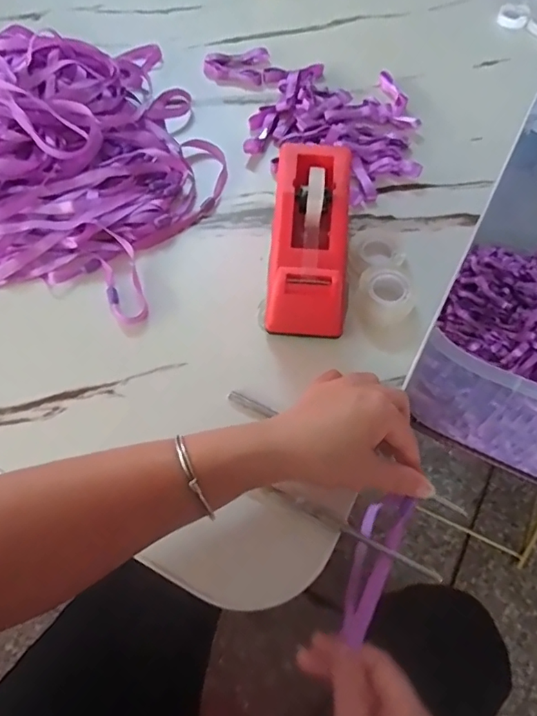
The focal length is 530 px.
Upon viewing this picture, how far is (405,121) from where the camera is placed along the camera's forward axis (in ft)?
1.786

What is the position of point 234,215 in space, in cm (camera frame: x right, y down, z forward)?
(-3.2, -13.3, 49.1)

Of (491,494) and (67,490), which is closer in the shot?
(67,490)

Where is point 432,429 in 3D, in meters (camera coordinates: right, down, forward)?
(0.251, 0.110, 0.807)

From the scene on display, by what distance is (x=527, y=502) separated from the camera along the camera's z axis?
110.2 cm

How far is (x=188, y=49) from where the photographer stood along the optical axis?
634 millimetres

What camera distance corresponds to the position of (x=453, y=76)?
0.594 meters

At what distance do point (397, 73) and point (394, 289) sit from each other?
314mm

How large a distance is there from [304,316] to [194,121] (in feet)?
0.948

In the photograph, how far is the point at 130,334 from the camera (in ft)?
1.393

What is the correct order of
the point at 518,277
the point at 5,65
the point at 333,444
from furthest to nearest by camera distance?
the point at 518,277 > the point at 5,65 > the point at 333,444

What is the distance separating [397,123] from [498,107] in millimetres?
118

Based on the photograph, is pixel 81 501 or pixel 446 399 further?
pixel 446 399

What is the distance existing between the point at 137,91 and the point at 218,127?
0.323 feet

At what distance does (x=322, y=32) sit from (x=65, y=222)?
0.396 meters

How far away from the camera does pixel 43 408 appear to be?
39.2 cm

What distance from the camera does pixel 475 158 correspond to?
0.527m

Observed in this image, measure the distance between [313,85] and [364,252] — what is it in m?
0.231

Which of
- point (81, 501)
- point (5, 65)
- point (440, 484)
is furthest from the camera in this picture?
point (440, 484)

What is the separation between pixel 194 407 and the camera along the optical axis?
0.392 m

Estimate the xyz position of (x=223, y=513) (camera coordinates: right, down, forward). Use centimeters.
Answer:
(-2.9, 10.3, 34.7)

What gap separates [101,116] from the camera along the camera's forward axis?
0.501m

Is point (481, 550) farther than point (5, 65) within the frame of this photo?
Yes
